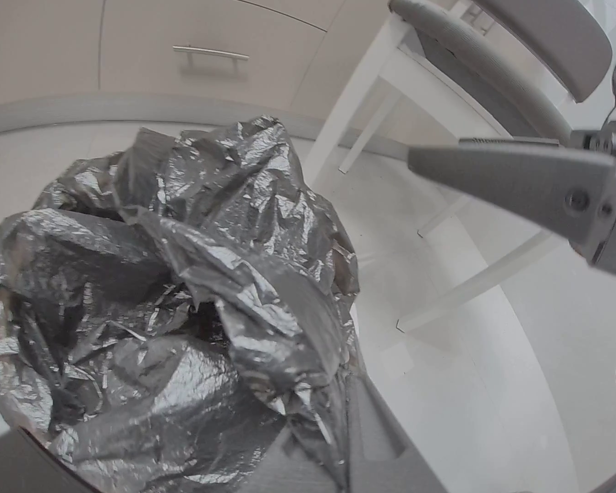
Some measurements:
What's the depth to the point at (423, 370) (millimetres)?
Looks like 443 millimetres.

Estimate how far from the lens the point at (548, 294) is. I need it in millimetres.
It's 622 millimetres away.

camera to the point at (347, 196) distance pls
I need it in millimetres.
It's 672 millimetres away.

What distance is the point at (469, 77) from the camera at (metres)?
Around 0.195 metres.

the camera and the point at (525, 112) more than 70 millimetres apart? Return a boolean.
true

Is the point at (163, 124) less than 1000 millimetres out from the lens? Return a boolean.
true

